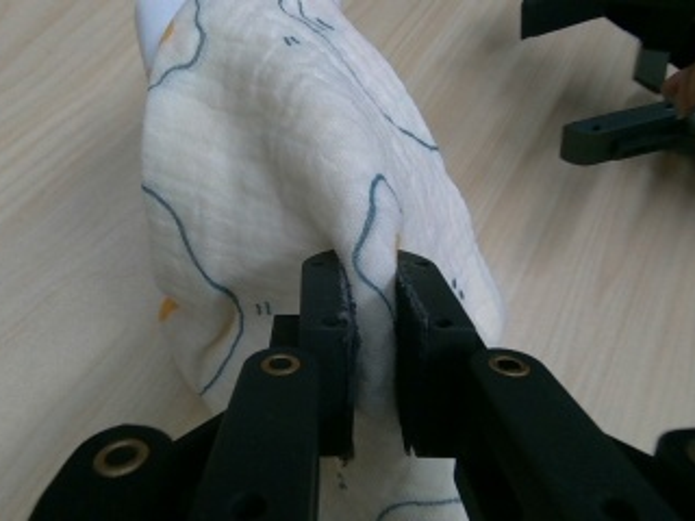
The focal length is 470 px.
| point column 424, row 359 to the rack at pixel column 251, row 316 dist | not in view |
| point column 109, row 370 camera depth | 16 cm |
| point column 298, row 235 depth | 10 cm |
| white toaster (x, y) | no white toaster in this image |
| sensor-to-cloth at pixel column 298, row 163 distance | 9 cm |
